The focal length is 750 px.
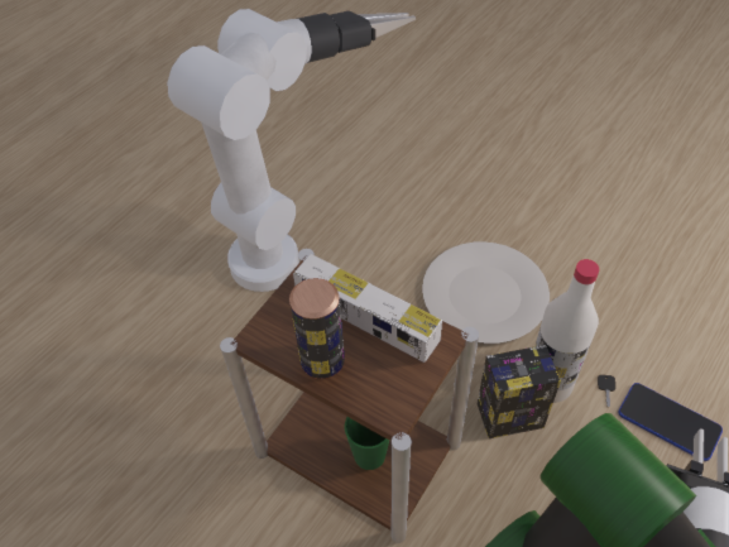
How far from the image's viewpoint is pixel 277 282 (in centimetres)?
134.6

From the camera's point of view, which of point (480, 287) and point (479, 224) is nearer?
point (480, 287)

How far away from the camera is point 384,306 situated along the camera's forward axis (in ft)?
2.949

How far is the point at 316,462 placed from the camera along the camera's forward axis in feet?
3.745

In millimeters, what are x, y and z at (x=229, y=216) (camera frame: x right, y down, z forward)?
(-224, -94, 1249)

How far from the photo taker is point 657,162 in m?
1.536

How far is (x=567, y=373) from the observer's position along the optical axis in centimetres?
113.6

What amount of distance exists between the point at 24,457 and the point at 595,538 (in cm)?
86.1

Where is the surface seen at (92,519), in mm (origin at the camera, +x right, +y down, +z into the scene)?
(-401, 364, 1110)

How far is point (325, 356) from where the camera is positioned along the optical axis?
0.851 meters

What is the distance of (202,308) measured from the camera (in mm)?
1340

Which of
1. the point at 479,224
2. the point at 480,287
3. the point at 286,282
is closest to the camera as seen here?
the point at 286,282

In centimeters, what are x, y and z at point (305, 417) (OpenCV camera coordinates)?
(-9.4, 22.7, 118.9)

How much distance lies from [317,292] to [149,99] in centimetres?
108.1

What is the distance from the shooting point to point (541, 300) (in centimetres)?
131.6

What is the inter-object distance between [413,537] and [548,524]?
28.8 centimetres

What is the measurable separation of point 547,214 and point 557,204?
3.5cm

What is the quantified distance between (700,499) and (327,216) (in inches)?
32.08

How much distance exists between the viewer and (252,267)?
1349 millimetres

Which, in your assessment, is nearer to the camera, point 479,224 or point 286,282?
point 286,282

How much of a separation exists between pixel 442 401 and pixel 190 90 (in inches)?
24.13

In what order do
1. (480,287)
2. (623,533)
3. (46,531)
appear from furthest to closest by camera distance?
(480,287) > (46,531) > (623,533)
